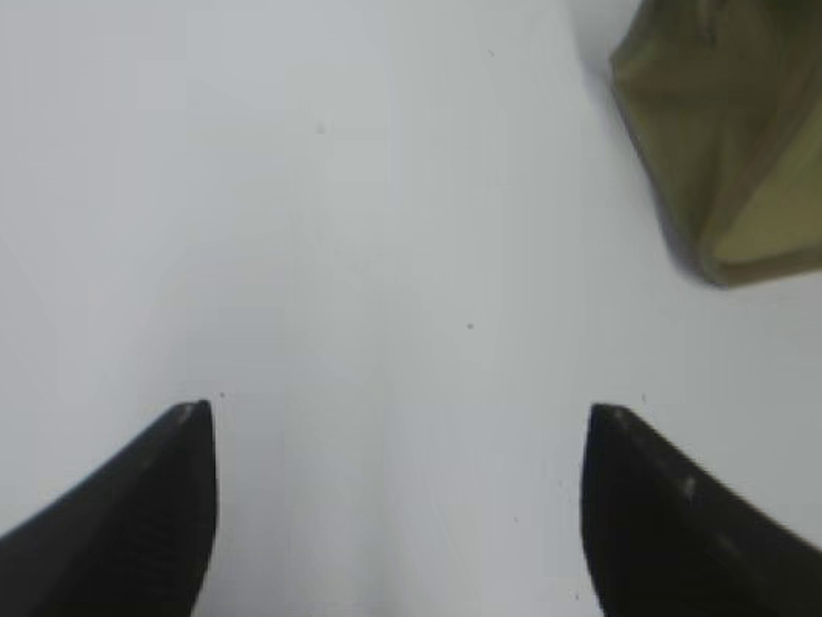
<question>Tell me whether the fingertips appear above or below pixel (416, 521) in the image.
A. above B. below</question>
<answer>A</answer>
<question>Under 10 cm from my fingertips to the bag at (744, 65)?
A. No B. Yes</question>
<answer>A</answer>
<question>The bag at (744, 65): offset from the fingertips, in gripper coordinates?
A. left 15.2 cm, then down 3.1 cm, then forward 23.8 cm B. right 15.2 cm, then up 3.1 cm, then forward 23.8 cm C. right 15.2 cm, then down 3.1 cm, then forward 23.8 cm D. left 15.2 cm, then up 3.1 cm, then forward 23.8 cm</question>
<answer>B</answer>
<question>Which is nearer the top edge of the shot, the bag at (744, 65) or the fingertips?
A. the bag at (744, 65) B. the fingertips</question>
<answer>A</answer>
